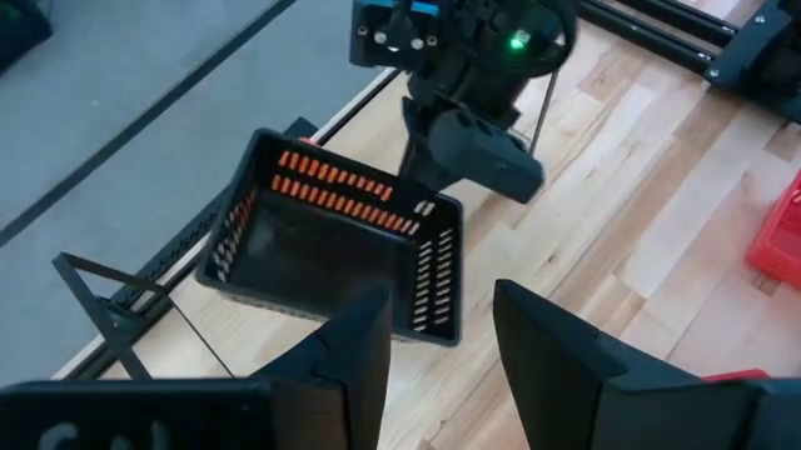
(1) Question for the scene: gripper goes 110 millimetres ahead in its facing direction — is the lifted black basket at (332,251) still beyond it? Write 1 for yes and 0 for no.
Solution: 1
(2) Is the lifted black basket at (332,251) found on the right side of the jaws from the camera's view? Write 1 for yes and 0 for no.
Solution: 0
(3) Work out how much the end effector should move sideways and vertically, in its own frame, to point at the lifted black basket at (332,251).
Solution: left: 64 millimetres and down: 63 millimetres
